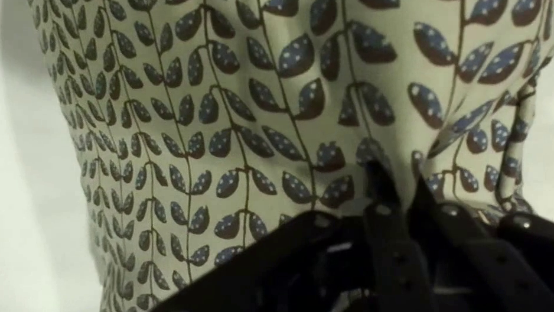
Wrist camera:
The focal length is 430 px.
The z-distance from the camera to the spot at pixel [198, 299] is 4 in.
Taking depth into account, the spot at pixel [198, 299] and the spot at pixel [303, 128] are 3 in apart.
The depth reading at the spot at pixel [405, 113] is 5 in.
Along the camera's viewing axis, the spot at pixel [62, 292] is 15 in out.
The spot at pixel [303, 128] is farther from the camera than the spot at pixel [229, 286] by 2 in.
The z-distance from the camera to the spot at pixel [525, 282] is 3 in.
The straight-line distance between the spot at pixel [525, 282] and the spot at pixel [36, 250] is 15 in.
